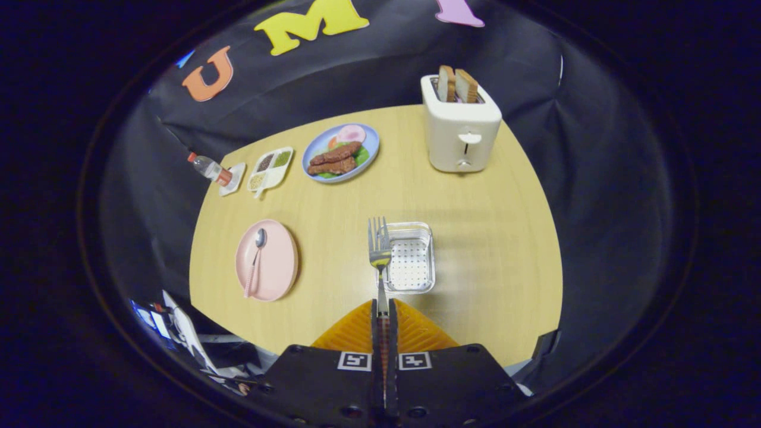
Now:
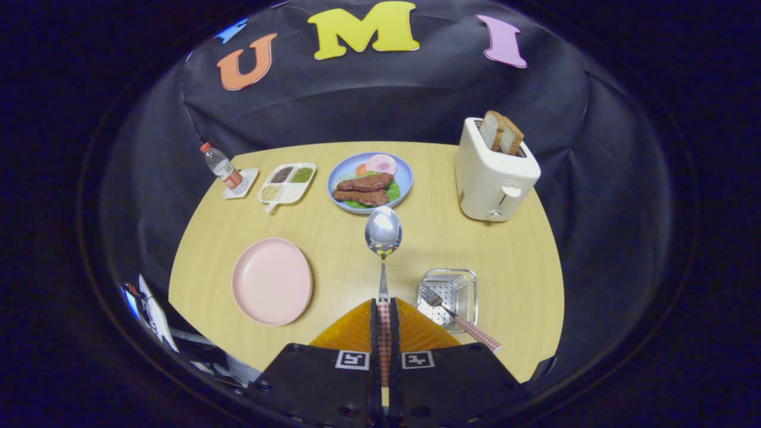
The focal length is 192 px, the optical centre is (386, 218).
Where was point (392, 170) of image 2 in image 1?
[361, 137]
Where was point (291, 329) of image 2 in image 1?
[286, 302]
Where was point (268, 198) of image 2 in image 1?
[256, 186]
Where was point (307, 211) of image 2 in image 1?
[289, 190]
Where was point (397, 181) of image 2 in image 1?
[366, 147]
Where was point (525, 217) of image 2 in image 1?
[504, 166]
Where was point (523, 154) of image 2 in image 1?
[482, 101]
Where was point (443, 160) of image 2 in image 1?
[412, 119]
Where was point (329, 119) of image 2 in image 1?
[300, 103]
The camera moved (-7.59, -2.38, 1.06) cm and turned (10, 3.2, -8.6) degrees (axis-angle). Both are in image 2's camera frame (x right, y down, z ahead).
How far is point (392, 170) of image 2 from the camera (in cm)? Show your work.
In image 1: (361, 137)
Lens distortion: too large to triangulate
Depth ≈ 46.7 cm
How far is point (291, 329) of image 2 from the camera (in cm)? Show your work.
In image 1: (286, 302)
Lens distortion: too large to triangulate
Depth ≈ 26.2 cm
